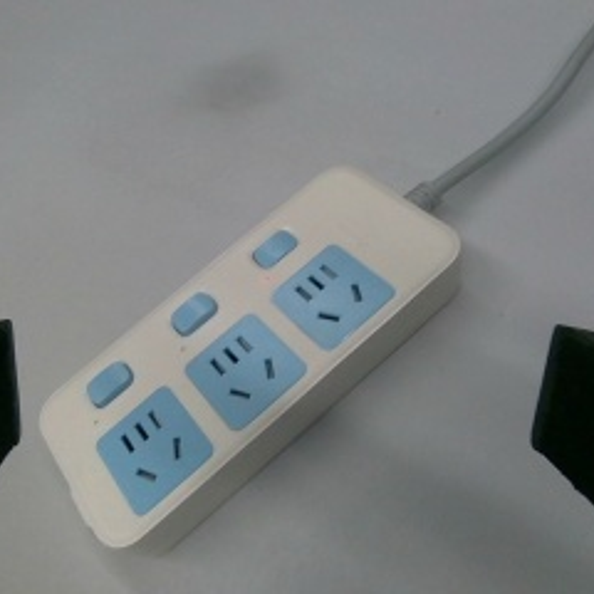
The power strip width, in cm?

7.2 centimeters

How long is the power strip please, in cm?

16.7 centimeters

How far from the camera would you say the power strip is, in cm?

19.3 centimeters

